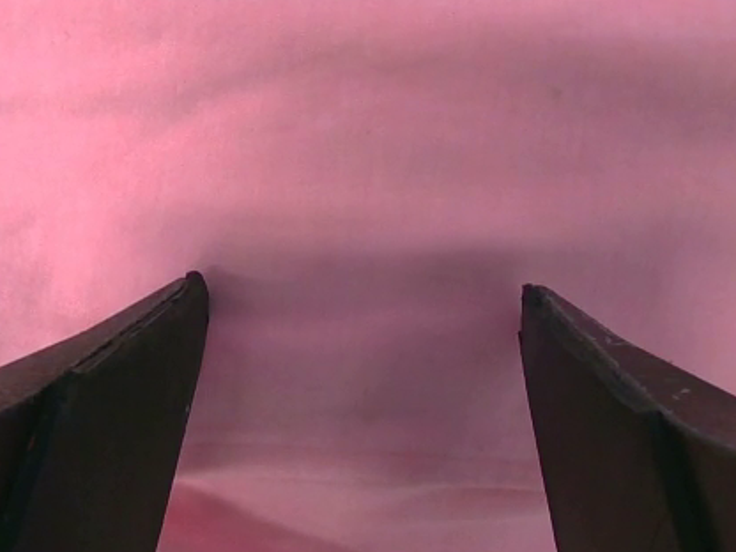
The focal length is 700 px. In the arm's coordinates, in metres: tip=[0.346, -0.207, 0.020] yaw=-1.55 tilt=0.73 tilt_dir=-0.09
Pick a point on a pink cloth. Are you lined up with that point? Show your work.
Pink cloth: at (75, 121)
Where the gripper would land if it went straight down: (359, 288)
Gap right in the image ≈ -0.060 m
Gap up in the image ≈ 0.037 m
Image right, in the arm's axes = (cos(yaw), sin(yaw)) = (cos(-1.55), sin(-1.55)) = (0.021, -1.000)
Image up, in the arm's axes = (-sin(yaw), cos(yaw)) = (1.000, 0.021)
Move = gap right · image right + gap up · image up = -0.060 · (0.021, -1.000) + 0.037 · (1.000, 0.021) = (0.036, 0.061) m
Goal = tip + move = (0.346, -0.207) + (0.036, 0.061) = (0.382, -0.146) m
Length of the move = √(0.036² + 0.061²) = 0.071 m
Lined up (within 0.02 m)? 0.071 ≥ 0.02, so no
